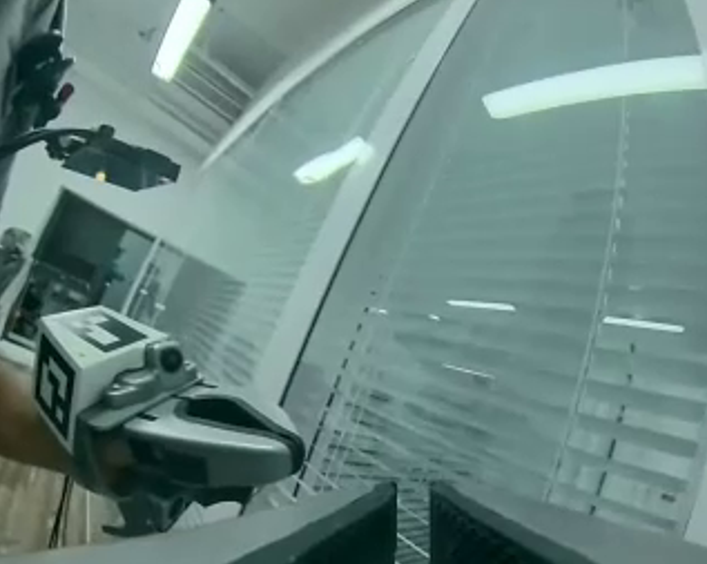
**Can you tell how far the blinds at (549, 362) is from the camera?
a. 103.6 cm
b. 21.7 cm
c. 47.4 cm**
b. 21.7 cm

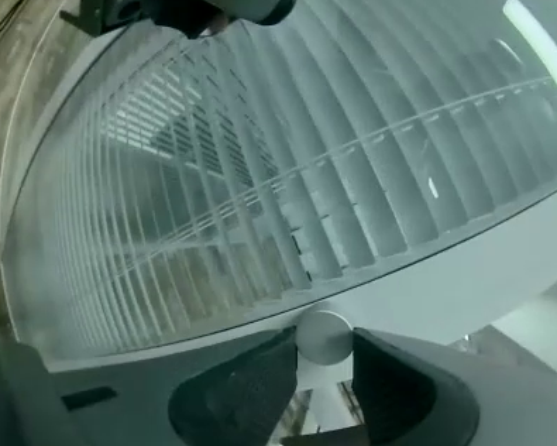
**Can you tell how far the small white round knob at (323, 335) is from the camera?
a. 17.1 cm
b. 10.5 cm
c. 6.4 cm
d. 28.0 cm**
b. 10.5 cm

